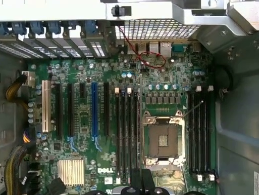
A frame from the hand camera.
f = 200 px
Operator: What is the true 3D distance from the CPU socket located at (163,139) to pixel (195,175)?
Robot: About 76 millimetres
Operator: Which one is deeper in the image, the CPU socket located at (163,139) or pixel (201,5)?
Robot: The CPU socket located at (163,139)
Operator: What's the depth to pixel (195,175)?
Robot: About 329 millimetres
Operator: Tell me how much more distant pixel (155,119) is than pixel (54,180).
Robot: About 50 millimetres
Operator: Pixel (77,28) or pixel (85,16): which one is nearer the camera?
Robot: Pixel (85,16)
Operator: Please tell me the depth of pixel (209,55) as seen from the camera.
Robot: About 350 millimetres
